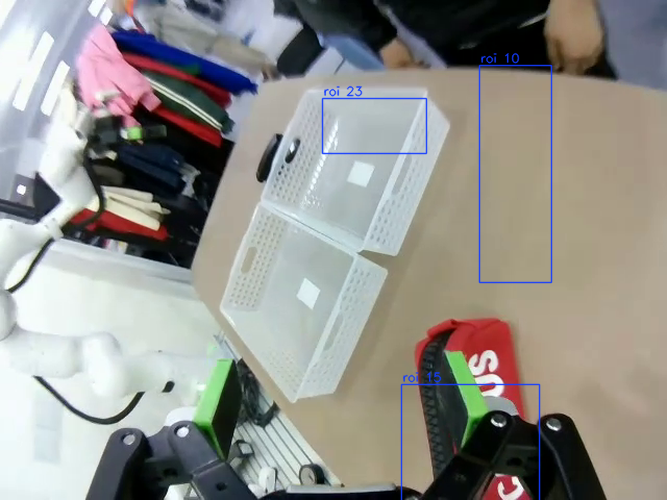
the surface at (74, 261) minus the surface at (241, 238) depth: 34 inches
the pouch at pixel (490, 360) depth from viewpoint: 13 inches
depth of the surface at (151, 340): 75 inches
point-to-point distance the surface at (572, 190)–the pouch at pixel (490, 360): 8 inches
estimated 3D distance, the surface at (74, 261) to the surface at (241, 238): 58 inches
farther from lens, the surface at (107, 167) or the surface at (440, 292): The surface at (107, 167)
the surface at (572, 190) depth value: 13 inches
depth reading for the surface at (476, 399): 4 inches
